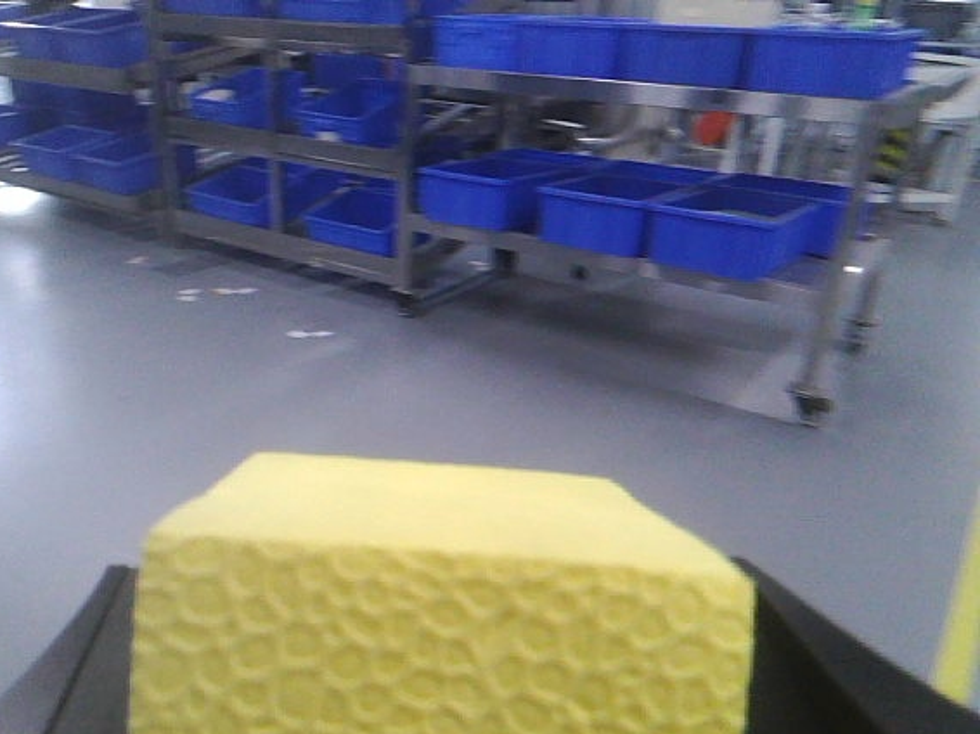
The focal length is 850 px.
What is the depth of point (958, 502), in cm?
203.7
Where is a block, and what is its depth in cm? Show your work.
Location: (381, 644)
Endpoints: (134, 642), (750, 642)
Size in the image = 750 - 134 = 616 px
Physical size ≈ 5.6 cm
Depth = focal length * physical size / size in the image = 850 * 5.6 / 616 = 7.7 cm
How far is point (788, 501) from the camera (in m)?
2.05
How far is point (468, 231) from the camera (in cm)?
285.0
